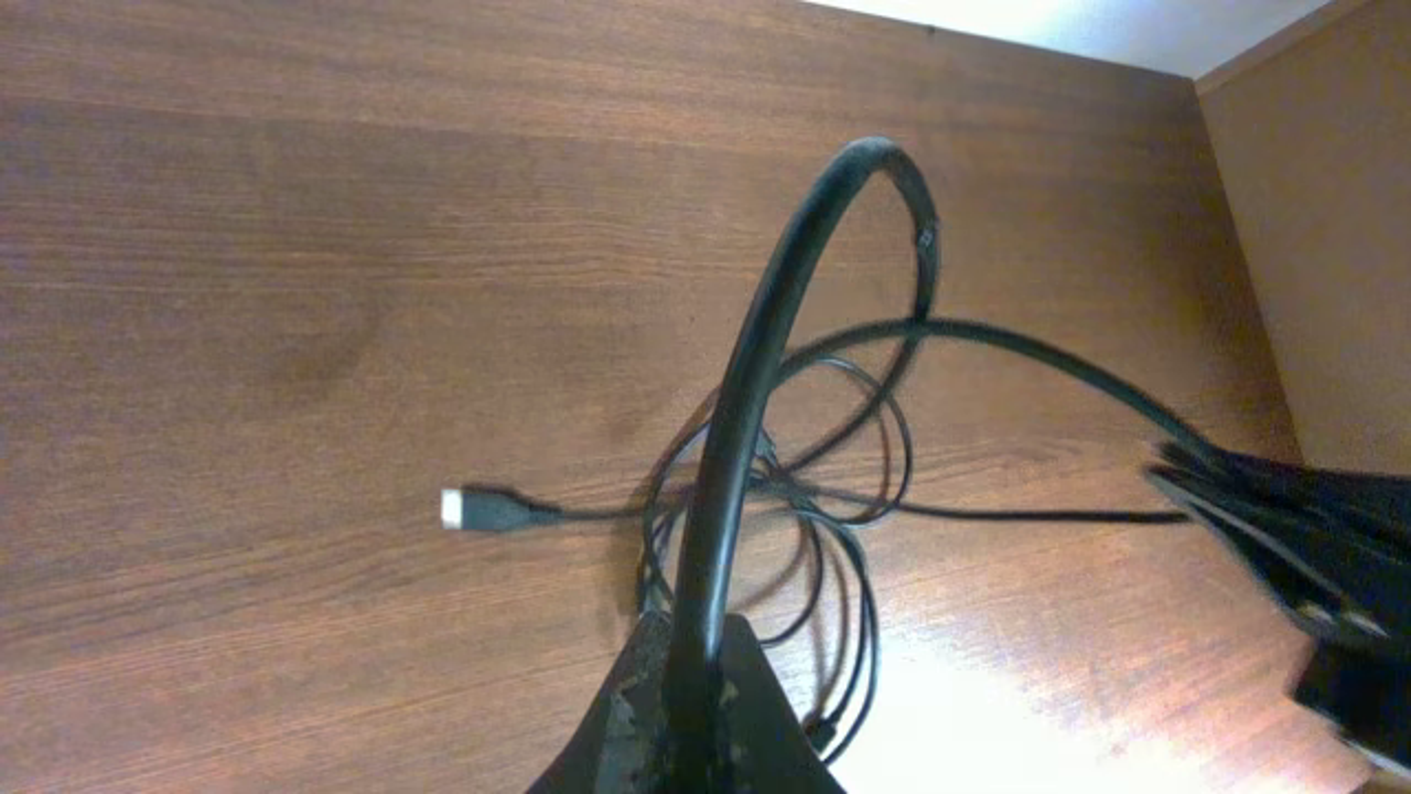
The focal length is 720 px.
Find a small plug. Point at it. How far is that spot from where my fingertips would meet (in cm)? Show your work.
Where the fingertips would meet: at (700, 651), depth ≈ 9.5 cm
Small plug: at (477, 508), depth ≈ 41.4 cm
Ahead = object depth - fingertip depth = 41.4 - 9.5 = 31.9 cm
Right of the fingertips ≈ -13.2 cm
Down from the fingertips ≈ 3.0 cm
Straight-line distance = sqrt(ahead^2 + right^2 + down^2) = sqrt(31.9^2 + (-13.2)^2 + 3.0^2) = 34.7 cm
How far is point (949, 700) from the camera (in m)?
0.531
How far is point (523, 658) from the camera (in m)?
0.409
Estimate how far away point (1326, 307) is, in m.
0.784
